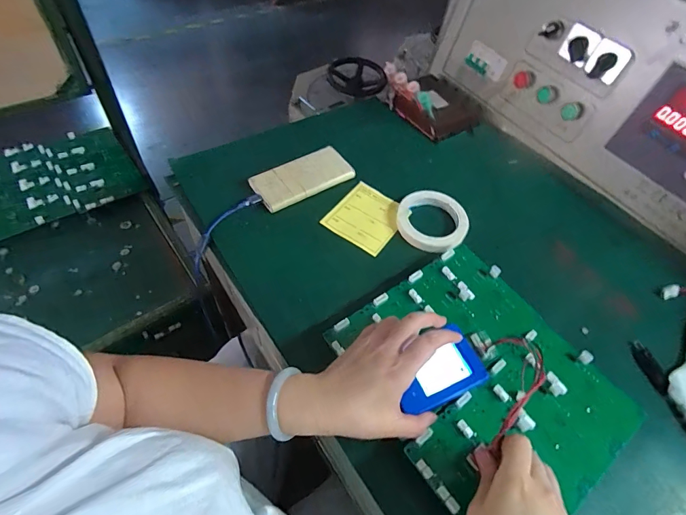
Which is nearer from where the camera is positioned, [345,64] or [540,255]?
[540,255]

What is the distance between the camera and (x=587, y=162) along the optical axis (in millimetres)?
629

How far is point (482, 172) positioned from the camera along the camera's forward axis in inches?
26.31

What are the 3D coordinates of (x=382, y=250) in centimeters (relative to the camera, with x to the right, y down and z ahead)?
(5.5, -1.0, 55.8)

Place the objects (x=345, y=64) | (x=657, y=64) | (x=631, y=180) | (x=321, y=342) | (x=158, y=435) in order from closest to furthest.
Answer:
(x=158, y=435) < (x=321, y=342) < (x=657, y=64) < (x=631, y=180) < (x=345, y=64)

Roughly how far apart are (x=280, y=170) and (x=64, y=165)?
0.571m

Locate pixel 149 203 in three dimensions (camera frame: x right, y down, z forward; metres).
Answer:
(-0.403, -0.113, 0.842)

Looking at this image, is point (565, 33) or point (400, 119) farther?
point (400, 119)

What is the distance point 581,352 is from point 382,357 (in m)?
0.250

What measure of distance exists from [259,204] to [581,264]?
48.0cm

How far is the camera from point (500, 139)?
2.332 feet

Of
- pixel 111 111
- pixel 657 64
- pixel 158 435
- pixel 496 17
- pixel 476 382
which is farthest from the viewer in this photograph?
pixel 111 111

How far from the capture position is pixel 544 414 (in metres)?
0.417

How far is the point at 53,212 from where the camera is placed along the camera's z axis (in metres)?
0.807

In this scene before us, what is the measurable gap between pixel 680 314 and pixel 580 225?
0.175 meters

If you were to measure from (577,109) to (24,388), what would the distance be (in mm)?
740

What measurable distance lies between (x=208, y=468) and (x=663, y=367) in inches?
20.65

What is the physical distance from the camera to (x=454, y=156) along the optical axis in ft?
2.248

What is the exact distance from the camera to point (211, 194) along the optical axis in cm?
61.3

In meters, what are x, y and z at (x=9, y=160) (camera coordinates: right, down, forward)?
(-0.708, -0.206, 0.865)

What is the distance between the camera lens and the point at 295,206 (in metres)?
0.589

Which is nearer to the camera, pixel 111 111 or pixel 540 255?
pixel 540 255

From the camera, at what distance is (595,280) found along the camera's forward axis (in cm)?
56.4
